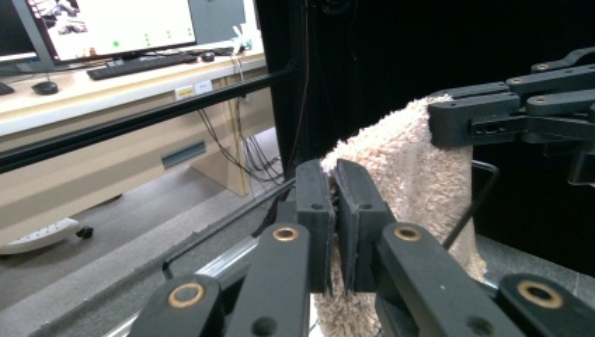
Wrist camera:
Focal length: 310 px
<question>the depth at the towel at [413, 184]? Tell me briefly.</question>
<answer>Maybe 16.1 cm.</answer>
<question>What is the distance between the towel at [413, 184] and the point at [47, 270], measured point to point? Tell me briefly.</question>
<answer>My estimate is 171.4 cm.</answer>
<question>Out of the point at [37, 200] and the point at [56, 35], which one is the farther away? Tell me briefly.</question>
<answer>The point at [56, 35], I'd say.</answer>
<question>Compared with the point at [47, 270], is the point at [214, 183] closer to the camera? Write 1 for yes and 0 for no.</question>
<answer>0</answer>
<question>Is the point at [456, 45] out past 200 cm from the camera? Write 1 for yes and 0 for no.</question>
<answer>0</answer>
